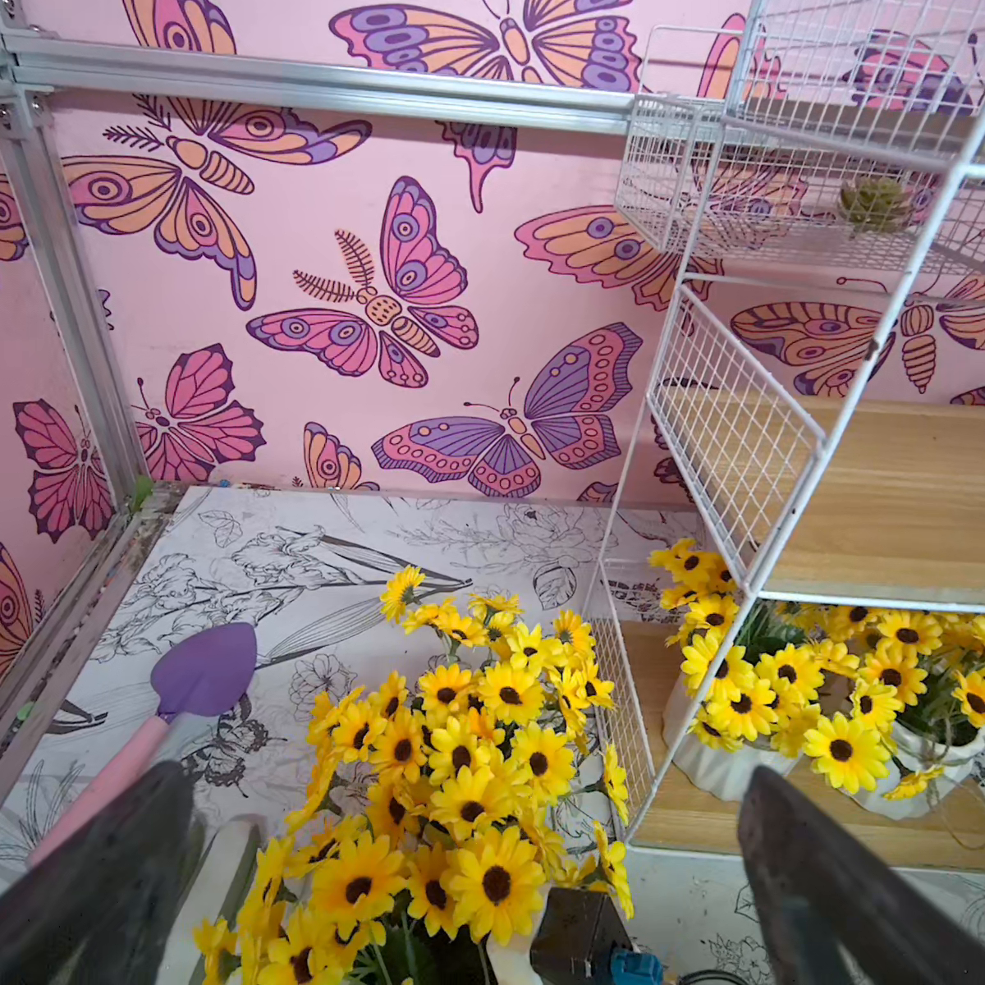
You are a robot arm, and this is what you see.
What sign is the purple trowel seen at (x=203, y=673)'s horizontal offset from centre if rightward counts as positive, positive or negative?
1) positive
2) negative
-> 2
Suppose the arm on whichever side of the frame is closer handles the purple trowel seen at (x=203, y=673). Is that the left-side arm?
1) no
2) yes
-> 2
